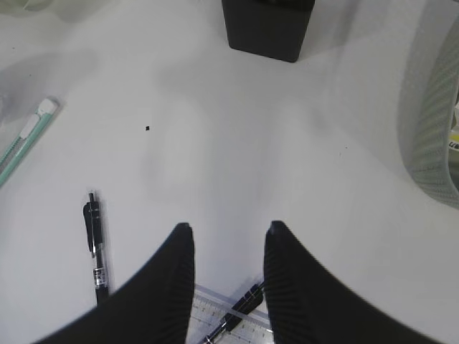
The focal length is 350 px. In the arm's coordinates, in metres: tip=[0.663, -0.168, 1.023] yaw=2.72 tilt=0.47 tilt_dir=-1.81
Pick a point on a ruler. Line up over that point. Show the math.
Ruler: pixel (209, 308)
Spot straight below the gripper: (243, 190)
Offset right in the image ≈ -0.034 m
Offset up in the image ≈ -0.114 m
Image right, in the arm's axes = (cos(yaw), sin(yaw)) = (cos(2.72), sin(2.72)) = (-0.912, 0.409)
Image up, in the arm's axes = (-sin(yaw), cos(yaw)) = (-0.409, -0.912)
Move = offset right · image right + offset up · image up = -0.034 · (-0.912, 0.409) + (-0.114) · (-0.409, -0.912) = (0.078, 0.090) m
New position = tip + move = (0.663, -0.168) + (0.078, 0.090) = (0.741, -0.078) m
Length of the move = √(0.078² + 0.090²) = 0.119 m
Already lined up (within 0.02 m)? 0.119 ≥ 0.02, so no
